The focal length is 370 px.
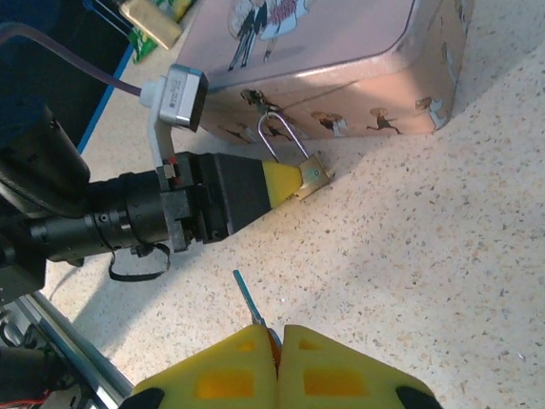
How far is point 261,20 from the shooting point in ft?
0.979

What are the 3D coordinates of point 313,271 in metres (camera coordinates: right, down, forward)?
(0.031, 0.050, 0.279)

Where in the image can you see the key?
(247, 296)

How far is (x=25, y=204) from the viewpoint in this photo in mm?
231

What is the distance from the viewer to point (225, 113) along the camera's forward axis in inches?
13.05

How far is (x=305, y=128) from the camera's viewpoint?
1.025 ft

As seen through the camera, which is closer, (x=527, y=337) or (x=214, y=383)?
(x=214, y=383)

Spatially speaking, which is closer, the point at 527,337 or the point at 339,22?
the point at 527,337

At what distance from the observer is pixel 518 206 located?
0.212 meters

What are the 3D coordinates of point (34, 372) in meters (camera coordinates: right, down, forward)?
(-0.262, 0.185, 0.405)

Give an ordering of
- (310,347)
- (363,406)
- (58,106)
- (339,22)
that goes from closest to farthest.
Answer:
(363,406)
(310,347)
(339,22)
(58,106)

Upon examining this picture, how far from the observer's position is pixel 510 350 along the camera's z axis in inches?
7.43

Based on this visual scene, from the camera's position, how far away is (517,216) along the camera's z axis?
0.211 meters

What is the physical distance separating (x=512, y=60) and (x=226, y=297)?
278 mm

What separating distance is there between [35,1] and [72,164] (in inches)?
23.49

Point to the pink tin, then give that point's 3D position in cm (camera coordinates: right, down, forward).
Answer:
(348, 33), at (4.7, -10.5, 22.9)

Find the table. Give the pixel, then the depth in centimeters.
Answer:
[461, 223], 22.8 centimeters

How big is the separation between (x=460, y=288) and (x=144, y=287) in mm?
312

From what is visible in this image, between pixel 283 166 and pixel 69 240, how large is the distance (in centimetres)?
16.0

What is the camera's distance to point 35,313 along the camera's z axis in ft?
1.747
